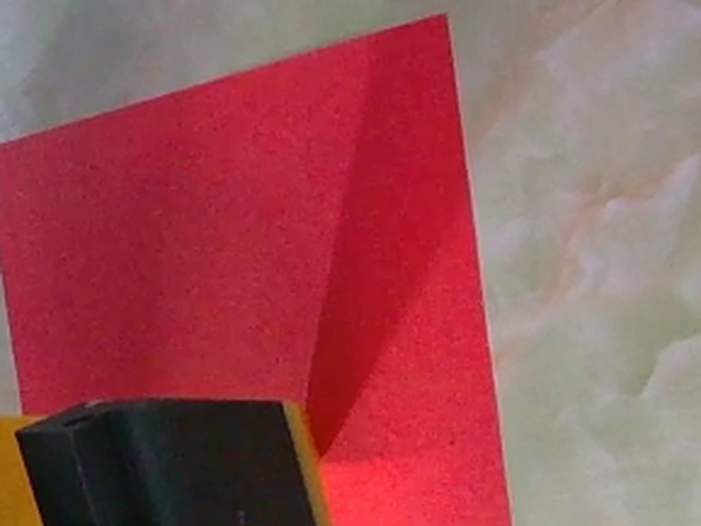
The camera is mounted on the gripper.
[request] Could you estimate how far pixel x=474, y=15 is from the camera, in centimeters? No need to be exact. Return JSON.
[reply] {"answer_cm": 19}
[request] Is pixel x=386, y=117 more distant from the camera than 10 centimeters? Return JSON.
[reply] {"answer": true}
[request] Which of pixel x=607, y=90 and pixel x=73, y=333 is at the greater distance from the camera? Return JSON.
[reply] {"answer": "pixel x=73, y=333"}
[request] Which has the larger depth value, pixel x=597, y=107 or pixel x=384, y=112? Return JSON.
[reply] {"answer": "pixel x=384, y=112"}
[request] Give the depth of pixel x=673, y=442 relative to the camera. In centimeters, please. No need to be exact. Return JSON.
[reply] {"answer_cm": 17}
